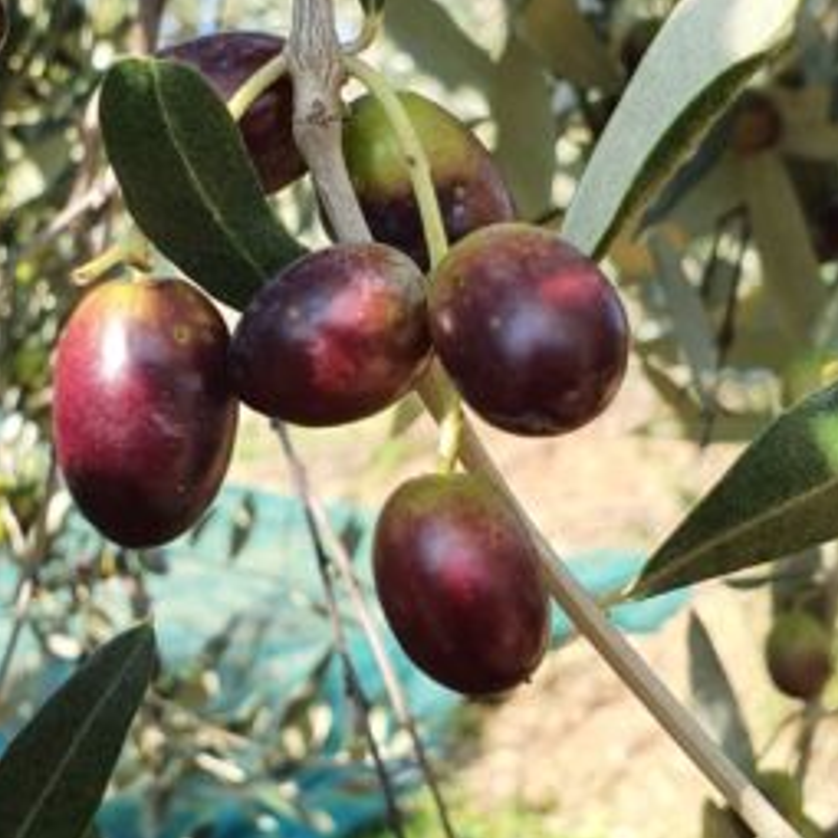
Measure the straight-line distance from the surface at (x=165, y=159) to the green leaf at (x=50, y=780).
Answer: They're about 5.8 centimetres apart.
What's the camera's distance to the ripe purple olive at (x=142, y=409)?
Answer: The depth is 27.2 centimetres.
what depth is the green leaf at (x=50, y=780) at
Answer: The green leaf at (x=50, y=780) sits about 28.6 centimetres away.
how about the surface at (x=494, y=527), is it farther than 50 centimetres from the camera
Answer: No.
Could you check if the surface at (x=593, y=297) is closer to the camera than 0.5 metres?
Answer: Yes.
